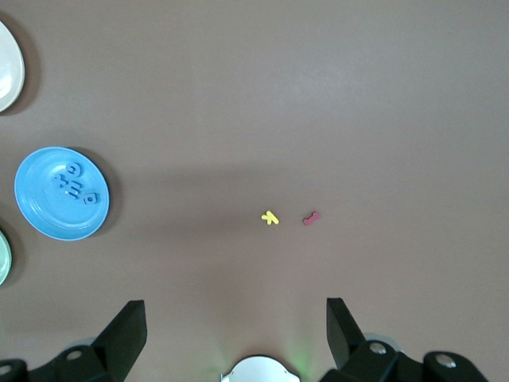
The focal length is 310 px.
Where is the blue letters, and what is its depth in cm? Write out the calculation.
Position in the image: (75, 183)
Opposite edges: (65, 171), (96, 202)
Apparent size = √((96 - 65)² + (202 - 171)²) = 44 px
True size ≈ 8.9 cm
Distance from the camera = focal length · true size / apparent size = 310 · 8.9 / 44 = 62.7 cm
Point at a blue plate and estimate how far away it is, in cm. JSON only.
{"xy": [48, 224], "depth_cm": 65.1}
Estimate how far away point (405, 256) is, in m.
0.65
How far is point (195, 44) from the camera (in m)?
0.57
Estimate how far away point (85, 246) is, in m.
0.68
